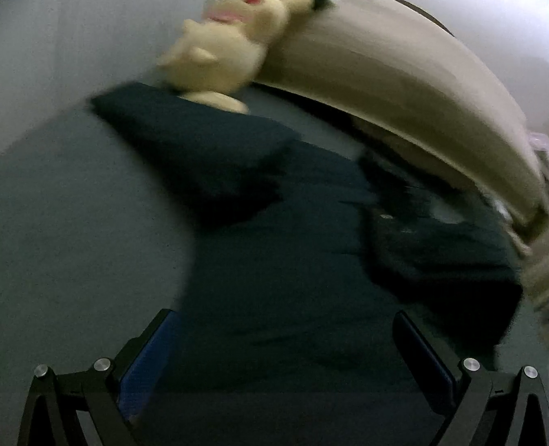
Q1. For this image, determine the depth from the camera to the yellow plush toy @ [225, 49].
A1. 13.8 inches, roughly.

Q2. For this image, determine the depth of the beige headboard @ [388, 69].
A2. 18.3 inches, roughly.

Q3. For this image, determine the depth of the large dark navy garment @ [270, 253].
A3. 9.1 inches, roughly.

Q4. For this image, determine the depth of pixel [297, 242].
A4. 10.0 inches, roughly.

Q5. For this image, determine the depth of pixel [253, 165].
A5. 9.4 inches, roughly.

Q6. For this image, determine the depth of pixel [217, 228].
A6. 9.1 inches, roughly.

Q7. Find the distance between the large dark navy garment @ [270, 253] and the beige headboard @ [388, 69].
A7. About 20.7 inches, straight-line.

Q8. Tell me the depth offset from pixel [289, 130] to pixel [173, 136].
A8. Just about -2.3 inches.

